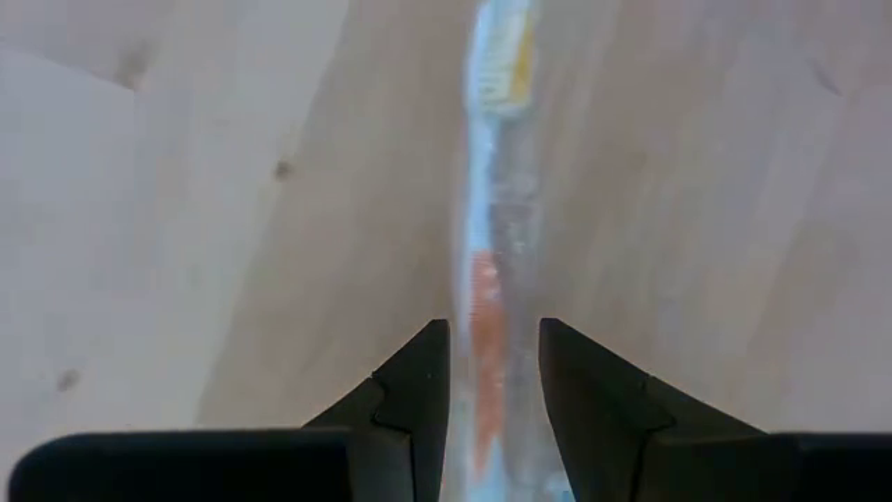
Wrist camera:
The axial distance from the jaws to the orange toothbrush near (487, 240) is 2.4 centimeters.
